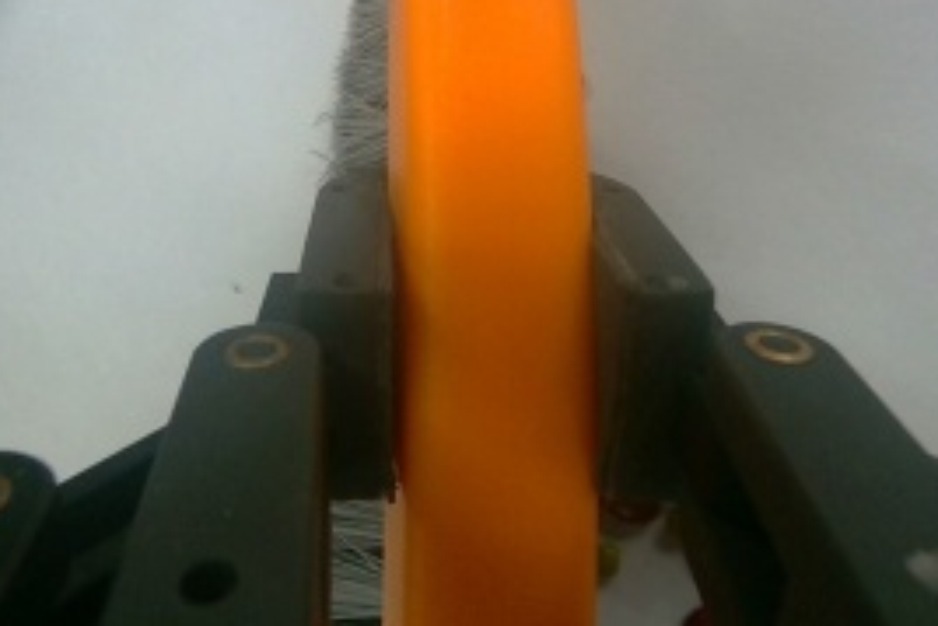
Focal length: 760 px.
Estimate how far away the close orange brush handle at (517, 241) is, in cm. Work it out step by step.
Physical span: about 2.0 cm
Endpoints: (397, 241), (586, 241)
Span in the image = 586 - 397 = 189 px
Depth = focal length * physical span / span in the image = 760 * 2.0 / 189 = 8.0 cm
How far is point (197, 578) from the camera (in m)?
0.048
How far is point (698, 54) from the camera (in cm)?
13.0
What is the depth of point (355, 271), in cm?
7.7
